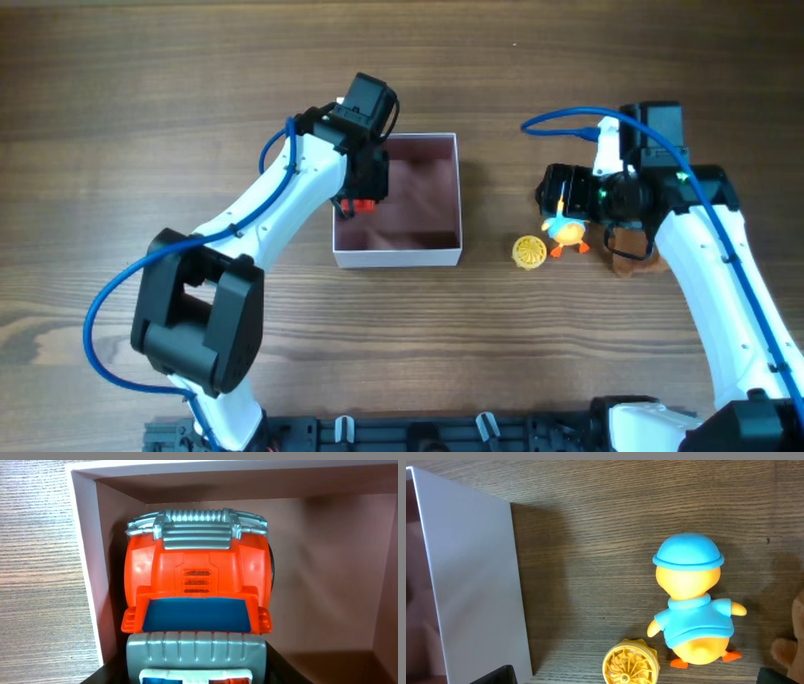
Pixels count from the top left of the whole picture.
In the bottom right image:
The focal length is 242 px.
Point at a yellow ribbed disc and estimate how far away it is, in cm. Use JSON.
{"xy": [630, 669], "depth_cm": 21.3}
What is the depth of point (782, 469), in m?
0.196
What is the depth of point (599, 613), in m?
0.241
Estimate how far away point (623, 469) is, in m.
0.223
